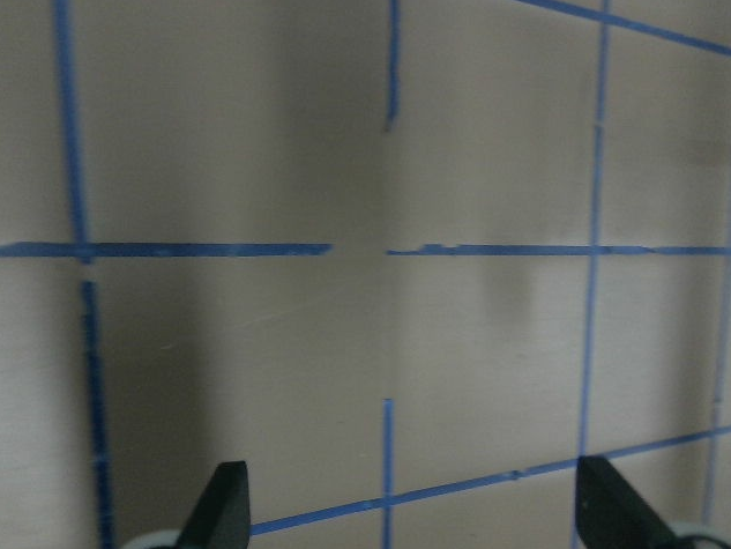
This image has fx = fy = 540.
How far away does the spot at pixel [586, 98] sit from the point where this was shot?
55.2 cm from the camera.
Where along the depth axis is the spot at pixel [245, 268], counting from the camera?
42.9 cm.
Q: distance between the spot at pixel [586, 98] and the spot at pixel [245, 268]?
38.8 cm or so.
